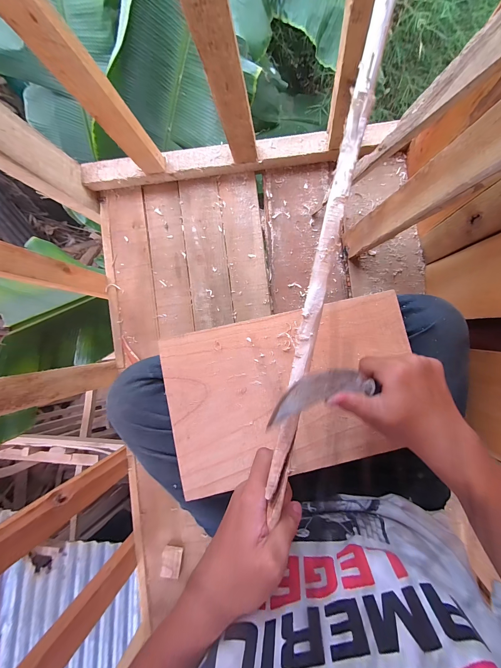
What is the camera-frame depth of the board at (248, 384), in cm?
34.5
